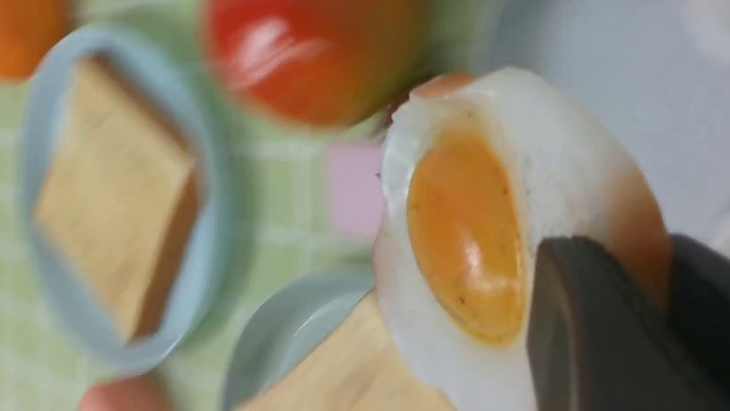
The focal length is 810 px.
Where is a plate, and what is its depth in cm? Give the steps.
Location: (96, 39)
Opposite edges: (120, 373), (130, 33)
Size in pixels = sqrt((130 - 120)^2 + (373 - 33)^2) = 340 px
True size: about 18.3 cm
Distance = focal length * true size / size in pixels = 810 * 18.3 / 340 = 43.6 cm
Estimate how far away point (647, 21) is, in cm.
24.2
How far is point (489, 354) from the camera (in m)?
0.15
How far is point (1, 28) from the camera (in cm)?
46.7
